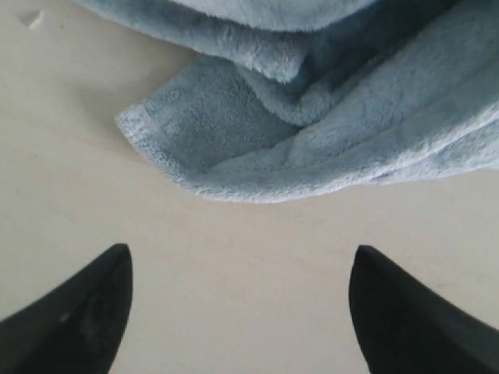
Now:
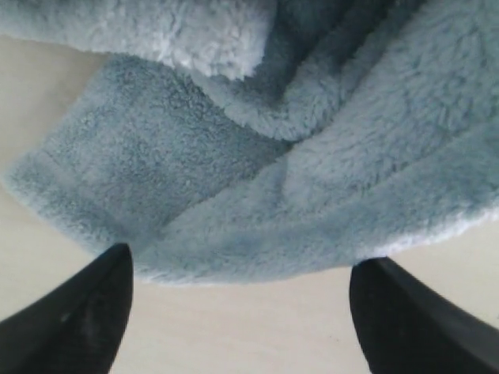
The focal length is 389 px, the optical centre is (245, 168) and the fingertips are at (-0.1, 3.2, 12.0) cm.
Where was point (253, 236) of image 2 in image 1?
[266, 175]
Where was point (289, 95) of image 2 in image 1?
[303, 99]
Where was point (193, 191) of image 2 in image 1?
[230, 150]
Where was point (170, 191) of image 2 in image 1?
[215, 147]
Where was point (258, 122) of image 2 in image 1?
[282, 111]
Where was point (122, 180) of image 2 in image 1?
[187, 134]
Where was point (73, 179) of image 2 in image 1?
[159, 128]
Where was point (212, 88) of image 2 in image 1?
[258, 88]
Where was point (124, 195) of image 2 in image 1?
[187, 144]
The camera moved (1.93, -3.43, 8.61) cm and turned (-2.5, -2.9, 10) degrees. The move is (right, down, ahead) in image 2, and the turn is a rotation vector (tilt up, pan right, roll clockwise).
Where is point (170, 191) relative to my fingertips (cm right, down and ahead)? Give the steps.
Same point in image 1: (215, 147)
Lens distortion: small
Without the rotation = (215, 147) rotated by (2.5, 2.9, -10) degrees = (230, 134)
Parallax in x = 230 - 170 = 60 px
Pixels from centre = 230 - 245 = -15 px
Depth = (focal length · move right - pixels from centre · move ahead) / parallax = (389 · 1.93 - (-15) · 8.61) / 60 = (750.77 - (-129.15)) / 60 = 879.92 / 60 = 14.7 cm
Right of the camera = (x - centre x) · depth / focal length = (170 - 245) · 14.7 / 389 = -2.8 cm
Down from the camera = (y - centre y) · depth / focal length = (191 - 168) · 14.7 / 389 = 0.9 cm
From the fingertips = (right, down, depth) - fingertips = (-2.8, 0.9, 14.7) - (-0.1, 3.2, 12.0) = (-2.7, -2.3, 2.7) cm
Between the fingers? no
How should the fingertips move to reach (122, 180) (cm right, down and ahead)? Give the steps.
Same point in image 1: (187, 134)
Lens distortion: small
Without the rotation = (187, 134) rotated by (2.5, 2.9, -10) degrees = (200, 126)
Parallax in x = 200 - 122 = 78 px
Pixels from centre = 200 - 245 = -45 px
Depth = (focal length · move right - pixels from centre · move ahead) / parallax = (389 · 1.93 - (-45) · 8.61) / 78 = (750.77 - (-387.45)) / 78 = 1138.22 / 78 = 14.6 cm
Right of the camera = (x - centre x) · depth / focal length = (122 - 245) · 14.6 / 389 = -4.6 cm
Down from the camera = (y - centre y) · depth / focal length = (180 - 168) · 14.6 / 389 = 0.5 cm
From the fingertips = (right, down, depth) - fingertips = (-4.6, 0.5, 14.6) - (-0.1, 3.2, 12.0) = (-4.5, -2.7, 2.6) cm
Between the fingers? no
